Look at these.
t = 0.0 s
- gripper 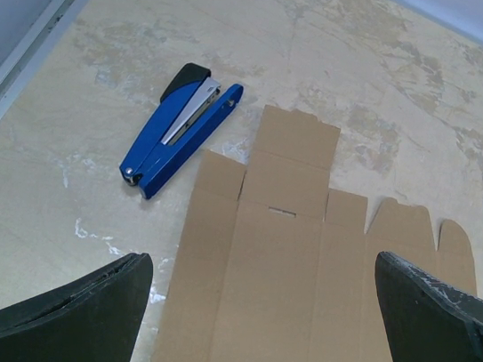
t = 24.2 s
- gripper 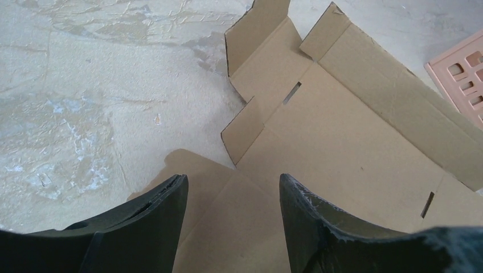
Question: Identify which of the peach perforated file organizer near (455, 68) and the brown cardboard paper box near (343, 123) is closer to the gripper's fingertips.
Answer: the brown cardboard paper box

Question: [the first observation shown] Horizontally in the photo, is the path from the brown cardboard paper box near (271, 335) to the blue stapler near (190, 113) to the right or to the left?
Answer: left

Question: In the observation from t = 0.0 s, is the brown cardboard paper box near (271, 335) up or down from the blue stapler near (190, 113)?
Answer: down

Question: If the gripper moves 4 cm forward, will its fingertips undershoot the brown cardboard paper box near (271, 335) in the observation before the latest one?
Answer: yes

